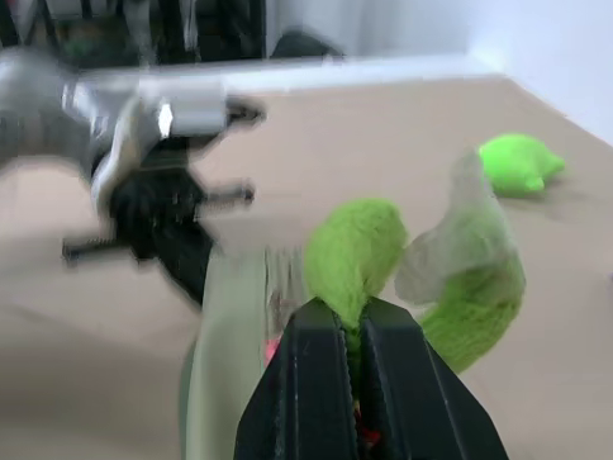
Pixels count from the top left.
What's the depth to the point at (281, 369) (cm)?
7.2 cm

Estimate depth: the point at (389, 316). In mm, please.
84 mm

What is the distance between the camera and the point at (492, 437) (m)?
0.063 m

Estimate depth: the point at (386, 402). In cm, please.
6.5 cm

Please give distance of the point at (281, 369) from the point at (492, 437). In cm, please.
2.9 cm

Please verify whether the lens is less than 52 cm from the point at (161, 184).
yes

